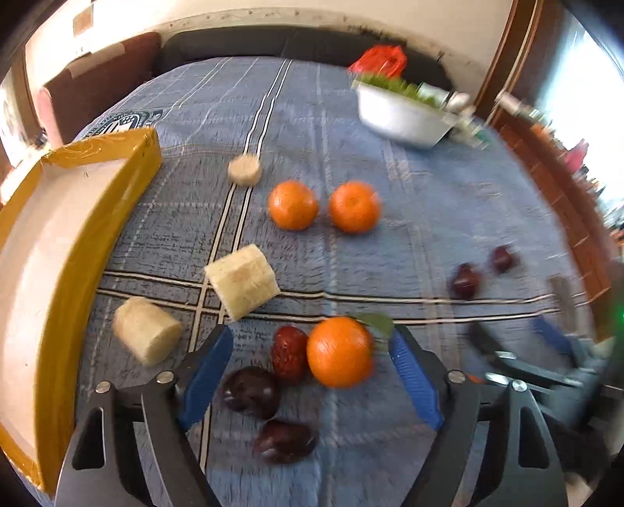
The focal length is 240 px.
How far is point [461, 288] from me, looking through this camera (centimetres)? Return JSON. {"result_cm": 15}
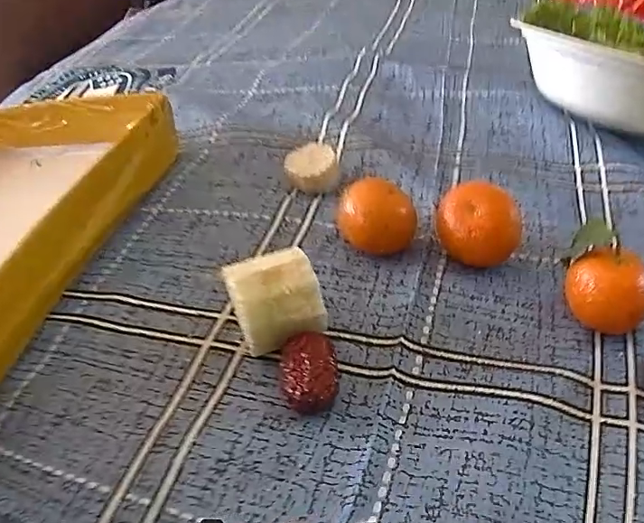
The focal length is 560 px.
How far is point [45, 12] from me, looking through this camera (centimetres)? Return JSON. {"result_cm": 134}
